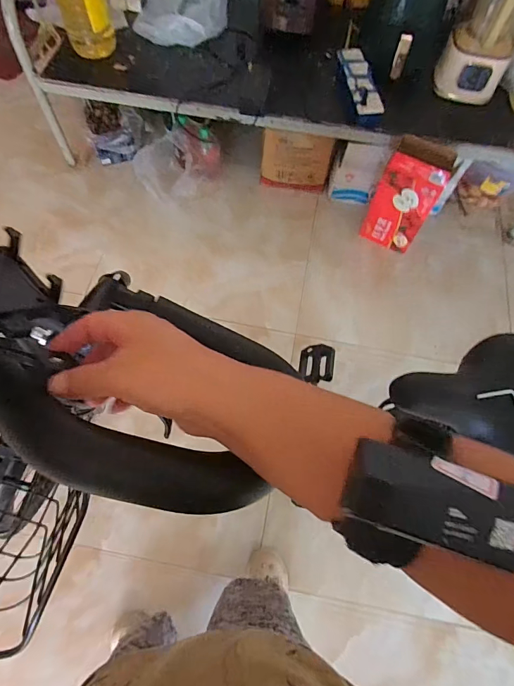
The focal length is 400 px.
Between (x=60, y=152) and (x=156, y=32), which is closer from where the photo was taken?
(x=156, y=32)

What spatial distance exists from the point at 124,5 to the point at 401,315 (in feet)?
5.331

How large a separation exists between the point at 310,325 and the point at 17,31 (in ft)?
4.566

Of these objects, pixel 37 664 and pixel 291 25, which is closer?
pixel 37 664

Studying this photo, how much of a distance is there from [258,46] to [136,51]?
471 millimetres

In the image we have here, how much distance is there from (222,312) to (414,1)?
1.257 metres

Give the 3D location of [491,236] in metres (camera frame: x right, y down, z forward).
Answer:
(1.003, -0.456, 1.714)

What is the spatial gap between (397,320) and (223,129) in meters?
1.053

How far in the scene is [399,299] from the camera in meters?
1.581

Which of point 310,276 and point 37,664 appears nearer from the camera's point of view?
point 37,664

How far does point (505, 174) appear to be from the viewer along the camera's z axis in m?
1.608

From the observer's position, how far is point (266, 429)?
217mm

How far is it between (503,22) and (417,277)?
2.667 feet

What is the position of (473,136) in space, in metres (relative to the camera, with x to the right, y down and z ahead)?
(0.837, -0.799, 1.552)

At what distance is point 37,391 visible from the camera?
25.5 centimetres

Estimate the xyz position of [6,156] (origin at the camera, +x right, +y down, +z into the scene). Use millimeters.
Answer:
(-1053, -786, 1688)

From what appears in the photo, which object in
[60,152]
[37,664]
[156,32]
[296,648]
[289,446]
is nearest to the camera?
[289,446]

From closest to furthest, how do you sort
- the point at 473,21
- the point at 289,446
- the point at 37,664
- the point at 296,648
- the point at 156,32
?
1. the point at 289,446
2. the point at 296,648
3. the point at 37,664
4. the point at 473,21
5. the point at 156,32

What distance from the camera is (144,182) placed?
159.5 centimetres

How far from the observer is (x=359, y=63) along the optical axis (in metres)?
1.416

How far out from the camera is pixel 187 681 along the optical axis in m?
0.309

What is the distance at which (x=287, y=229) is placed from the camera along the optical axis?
5.646 feet

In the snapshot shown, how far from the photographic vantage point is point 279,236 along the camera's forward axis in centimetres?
170.8
